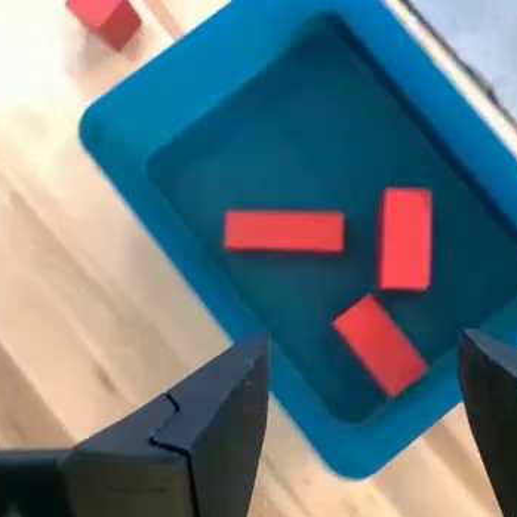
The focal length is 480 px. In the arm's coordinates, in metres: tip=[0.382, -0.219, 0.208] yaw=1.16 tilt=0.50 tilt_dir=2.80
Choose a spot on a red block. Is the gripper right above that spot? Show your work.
Red block: at (381, 345)
Where the gripper would land: (350, 341)
Offset right in the image ≈ 0.020 m
Offset up in the image ≈ -0.002 m
Image right, in the arm's axes = (cos(yaw), sin(yaw)) = (cos(1.16), sin(1.16)) = (0.399, 0.917)
Image up, in the arm's axes = (-sin(yaw), cos(yaw)) = (-0.917, 0.399)
Move = offset right * image right + offset up * image up = 0.020 * (0.399, 0.917) + (-0.002) * (-0.917, 0.399) = (0.010, 0.018) m
Target = tip + move = (0.382, -0.219) + (0.010, 0.018) = (0.392, -0.201) m
Length of the move = sqrt(0.010^2 + 0.018^2) = 0.021 m
Lined up (within 0.02 m)? 0.021 >= 0.02, so no
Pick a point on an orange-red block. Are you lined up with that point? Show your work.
Orange-red block: at (259, 230)
Where the gripper would land: (350, 341)
Offset right in the image ≈ -0.058 m
Offset up in the image ≈ 0.070 m
Image right, in the arm's axes = (cos(yaw), sin(yaw)) = (cos(1.16), sin(1.16)) = (0.399, 0.917)
Image up, in the arm's axes = (-sin(yaw), cos(yaw)) = (-0.917, 0.399)
Move = offset right * image right + offset up * image up = -0.058 * (0.399, 0.917) + 0.070 * (-0.917, 0.399) = (-0.087, -0.025) m
Target = tip + move = (0.382, -0.219) + (-0.087, -0.025) = (0.295, -0.244) m
Length of the move = sqrt((-0.087)^2 + (-0.025)^2) = 0.091 m
Lined up (within 0.02 m)? 0.091 >= 0.02, so no
